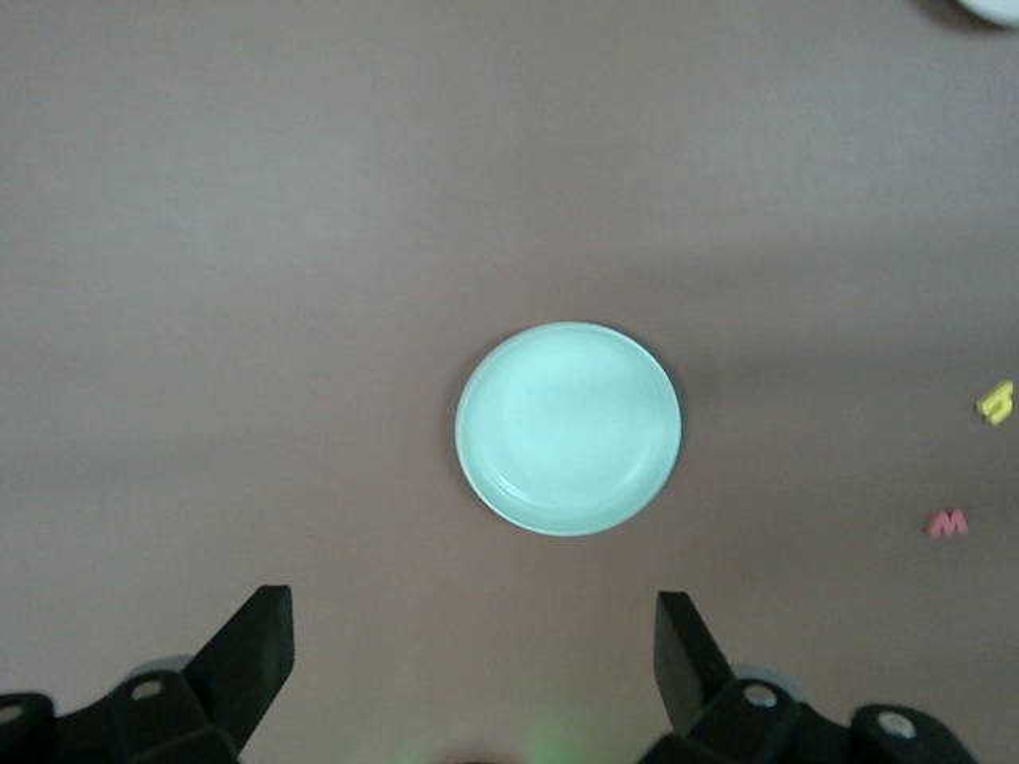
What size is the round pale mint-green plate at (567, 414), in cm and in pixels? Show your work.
True size ≈ 20.0 cm
Edges: (456, 428), (680, 428)
Size in the image = 680 − 456 = 224 px
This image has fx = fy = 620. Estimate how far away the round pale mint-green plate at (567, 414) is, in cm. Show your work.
Distance from the camera = focal length × true size / size in the image = 620 × 20.0 / 224 = 55.4 cm
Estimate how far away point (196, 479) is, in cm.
58.0
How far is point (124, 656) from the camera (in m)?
0.625
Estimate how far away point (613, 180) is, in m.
0.523
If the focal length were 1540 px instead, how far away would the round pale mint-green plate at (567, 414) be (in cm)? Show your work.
Distance from the camera = focal length × true size / size in the image = 1540 × 20.0 / 224 = 137.5 cm
